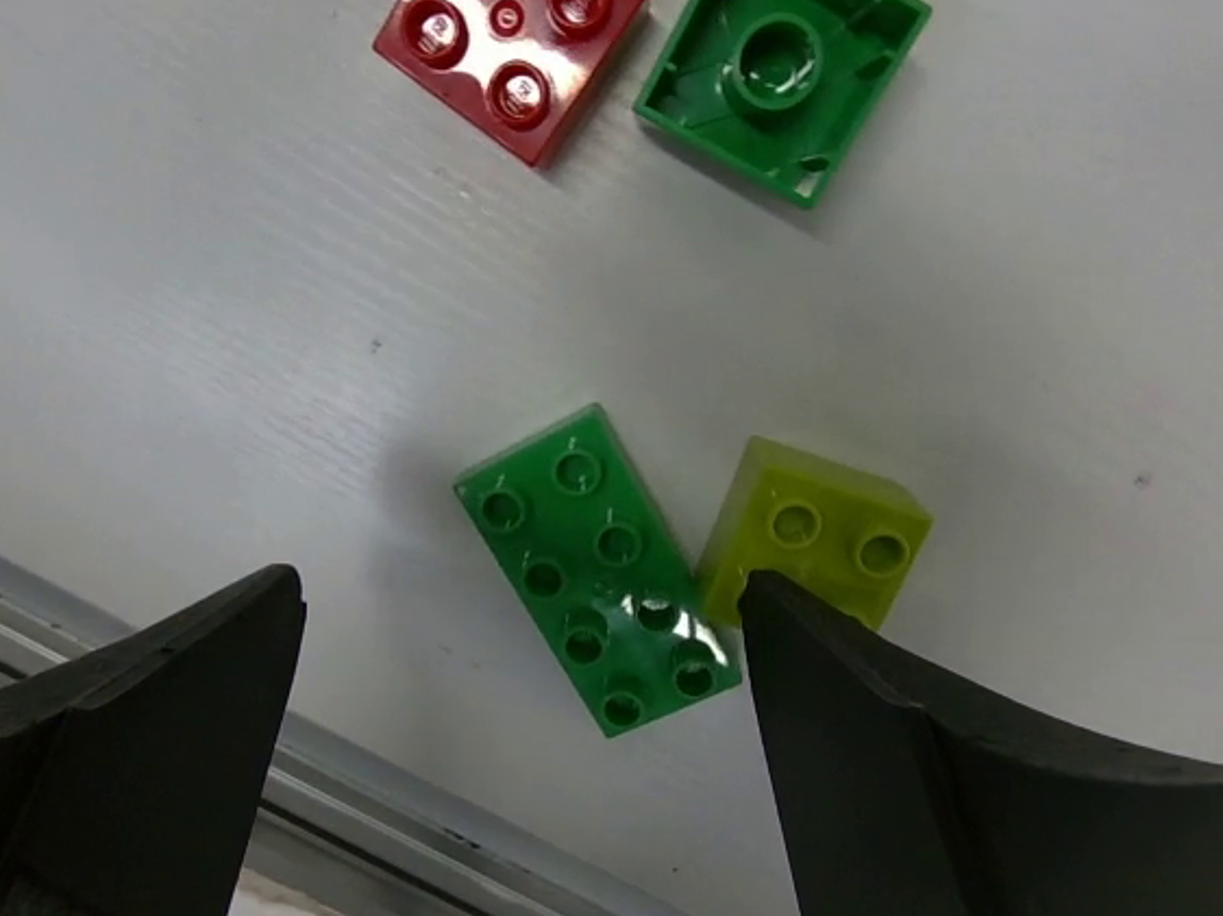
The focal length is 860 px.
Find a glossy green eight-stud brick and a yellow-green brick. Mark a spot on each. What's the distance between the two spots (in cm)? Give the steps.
Glossy green eight-stud brick: pixel (599, 568), depth ≈ 16.8 cm
Yellow-green brick: pixel (812, 555), depth ≈ 15.2 cm
Offset across the image ≈ 3.7 cm
Depth offset = 16.8 − 15.2 = 1.6 cm
Total distance = √(offset across the image² + depth offset²) = √(3.7² + 1.6²) = 4.0 cm
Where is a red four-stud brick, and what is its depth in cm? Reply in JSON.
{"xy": [512, 51], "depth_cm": 13.1}
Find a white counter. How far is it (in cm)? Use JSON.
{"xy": [164, 290], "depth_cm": 16.8}
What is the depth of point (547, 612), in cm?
17.2
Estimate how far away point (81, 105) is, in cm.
15.9
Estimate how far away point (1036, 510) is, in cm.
16.3
